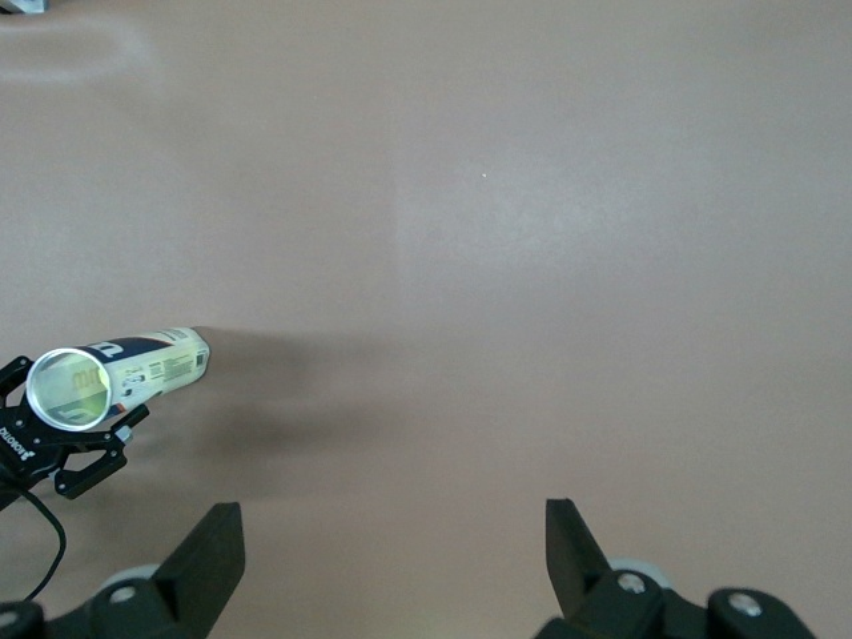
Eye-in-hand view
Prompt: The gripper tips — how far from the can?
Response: 15.5 inches, roughly.

